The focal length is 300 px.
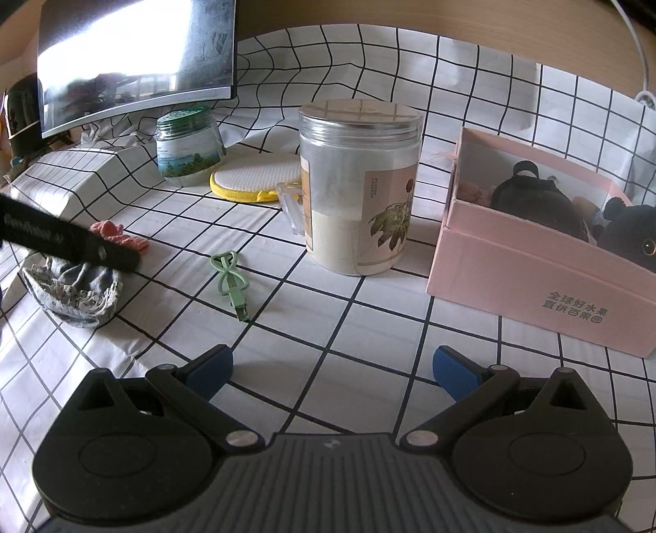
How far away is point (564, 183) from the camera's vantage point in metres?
0.256

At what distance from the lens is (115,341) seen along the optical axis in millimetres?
157

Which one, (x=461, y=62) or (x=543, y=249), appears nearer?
(x=543, y=249)

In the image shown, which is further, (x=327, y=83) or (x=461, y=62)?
(x=327, y=83)

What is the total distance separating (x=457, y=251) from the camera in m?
0.160

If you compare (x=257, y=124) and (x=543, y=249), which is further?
(x=257, y=124)

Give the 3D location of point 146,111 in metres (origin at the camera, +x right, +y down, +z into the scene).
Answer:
(-0.358, -0.322, 0.449)

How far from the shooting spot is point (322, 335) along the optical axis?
0.551 ft

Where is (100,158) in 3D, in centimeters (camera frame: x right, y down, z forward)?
(-32.0, -16.6, 31.0)

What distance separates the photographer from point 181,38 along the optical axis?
0.260m

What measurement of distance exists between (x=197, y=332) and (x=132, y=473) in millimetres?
135

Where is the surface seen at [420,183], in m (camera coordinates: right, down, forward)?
(0.100, -0.106, 0.320)

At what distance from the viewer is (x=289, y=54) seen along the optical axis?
13.37 inches

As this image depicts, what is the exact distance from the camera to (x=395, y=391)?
0.141m

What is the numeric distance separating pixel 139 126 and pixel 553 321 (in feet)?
2.205

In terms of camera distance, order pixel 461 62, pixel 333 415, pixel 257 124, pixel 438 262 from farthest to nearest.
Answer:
pixel 257 124, pixel 461 62, pixel 438 262, pixel 333 415

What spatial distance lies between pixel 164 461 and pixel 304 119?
16.2cm

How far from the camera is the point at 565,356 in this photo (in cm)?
14.8

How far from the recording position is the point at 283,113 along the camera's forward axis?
361 millimetres

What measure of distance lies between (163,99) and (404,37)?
1.065 feet

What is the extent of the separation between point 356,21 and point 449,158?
230 mm

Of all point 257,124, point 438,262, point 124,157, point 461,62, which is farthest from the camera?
point 257,124

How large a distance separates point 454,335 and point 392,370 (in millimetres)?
45
